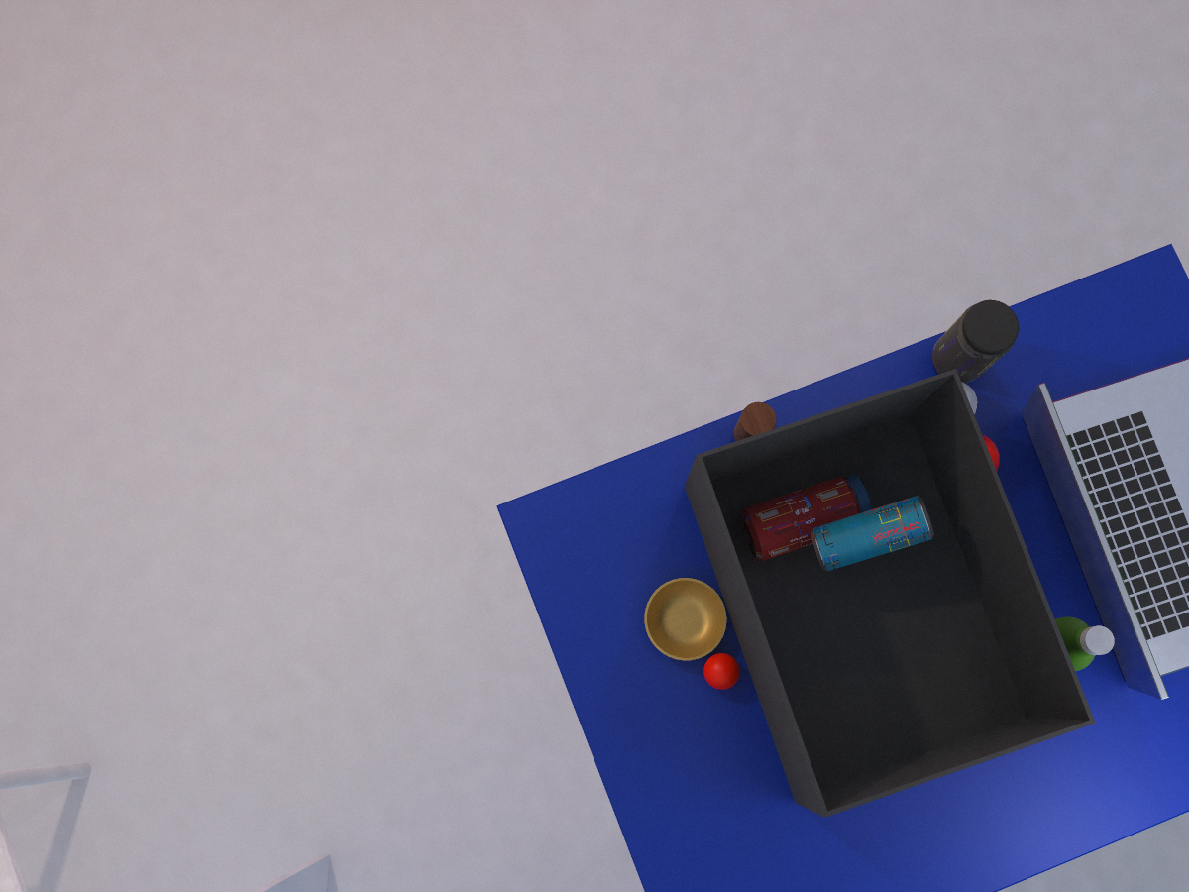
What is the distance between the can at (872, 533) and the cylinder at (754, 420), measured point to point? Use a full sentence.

The segment joining the can at (872, 533) and the cylinder at (754, 420) has a length of 19 centimeters.

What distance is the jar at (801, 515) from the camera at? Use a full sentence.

Relative to the camera, the jar at (801, 515) sits at a depth of 163 centimeters.

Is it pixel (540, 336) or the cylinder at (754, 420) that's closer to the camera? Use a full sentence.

Out of pixel (540, 336) and the cylinder at (754, 420), closest to the camera is the cylinder at (754, 420).

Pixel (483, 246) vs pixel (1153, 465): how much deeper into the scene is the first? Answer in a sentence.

The depth of pixel (483, 246) minus the depth of pixel (1153, 465) comes out to 98 centimeters.

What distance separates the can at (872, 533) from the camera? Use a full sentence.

Seen from the camera, the can at (872, 533) lies at a depth of 158 centimeters.

